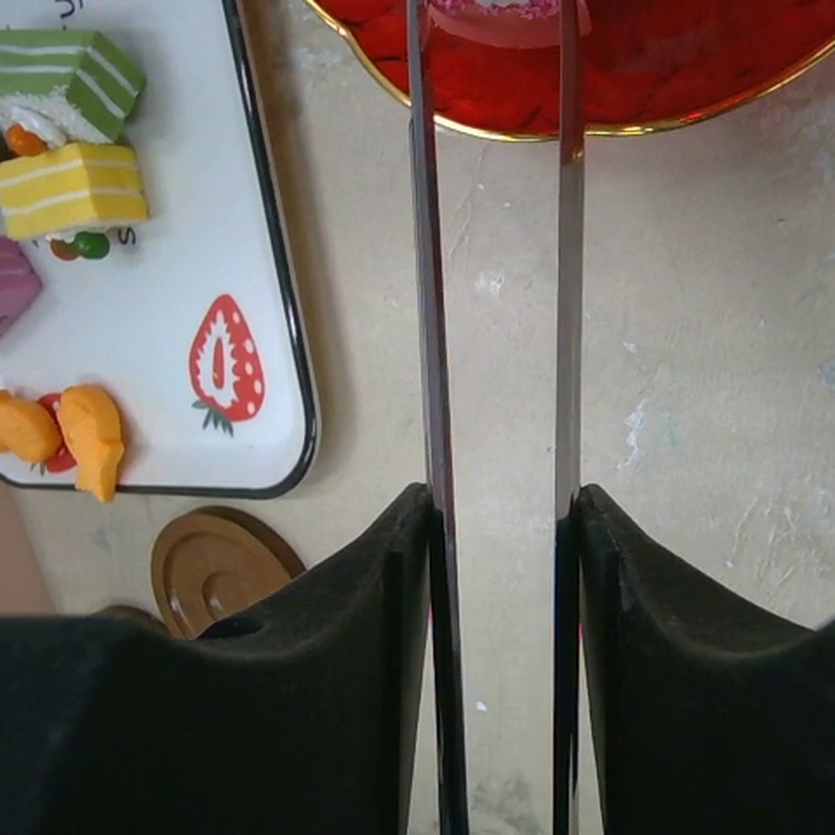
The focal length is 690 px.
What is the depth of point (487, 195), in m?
0.252
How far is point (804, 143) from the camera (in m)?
0.208
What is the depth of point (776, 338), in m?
0.228
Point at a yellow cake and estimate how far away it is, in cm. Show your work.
Pixel: (68, 190)
Endpoints: (61, 148), (75, 232)
Size in pixels = √((75 − 61)² + (232 − 148)²) = 85 px
Physical size ≈ 3.5 cm
Distance from the camera = focal length × physical size ÷ size in pixels = 690 × 3.5 ÷ 85 = 28.4 cm
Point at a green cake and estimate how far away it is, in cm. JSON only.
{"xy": [68, 77], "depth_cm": 26.2}
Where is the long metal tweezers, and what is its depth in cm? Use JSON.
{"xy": [439, 540], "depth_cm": 13.1}
